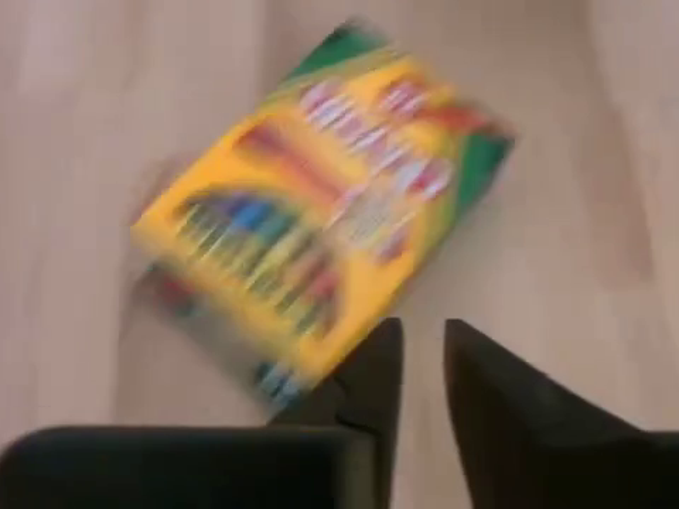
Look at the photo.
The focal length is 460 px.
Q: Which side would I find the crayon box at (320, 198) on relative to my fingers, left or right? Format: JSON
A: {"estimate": "left"}
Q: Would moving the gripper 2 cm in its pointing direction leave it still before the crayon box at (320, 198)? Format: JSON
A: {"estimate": true}
